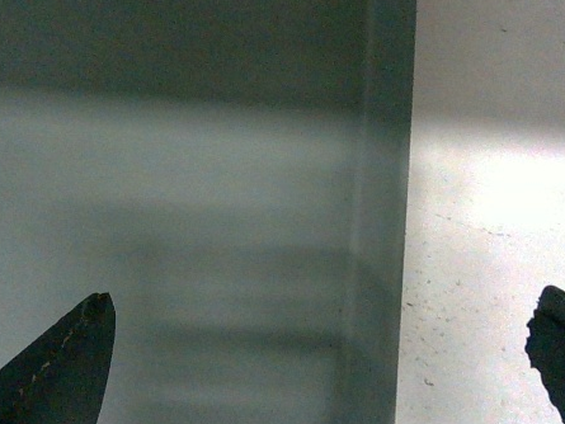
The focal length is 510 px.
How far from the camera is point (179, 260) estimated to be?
0.127 metres

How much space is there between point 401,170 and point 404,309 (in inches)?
1.35

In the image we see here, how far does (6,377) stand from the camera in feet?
0.244

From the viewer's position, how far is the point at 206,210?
0.126 metres

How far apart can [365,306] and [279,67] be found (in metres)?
0.063

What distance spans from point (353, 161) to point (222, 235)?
3.7cm

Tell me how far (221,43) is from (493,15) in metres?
0.073

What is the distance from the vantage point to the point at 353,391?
0.397 feet

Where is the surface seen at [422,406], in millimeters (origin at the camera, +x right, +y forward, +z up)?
(33, 124, -46)

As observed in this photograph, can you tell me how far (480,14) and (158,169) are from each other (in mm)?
94

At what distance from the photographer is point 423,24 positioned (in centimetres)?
13.1

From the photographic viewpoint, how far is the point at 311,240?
0.129 meters

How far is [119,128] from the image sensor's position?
0.399ft

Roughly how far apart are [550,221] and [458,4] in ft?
0.202

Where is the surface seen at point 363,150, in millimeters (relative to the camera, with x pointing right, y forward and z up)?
(19, 122, 15)

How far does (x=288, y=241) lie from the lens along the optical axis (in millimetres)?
129

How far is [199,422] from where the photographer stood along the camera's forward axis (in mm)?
120

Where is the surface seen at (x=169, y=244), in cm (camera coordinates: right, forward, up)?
(-2.8, 12.7, -0.8)
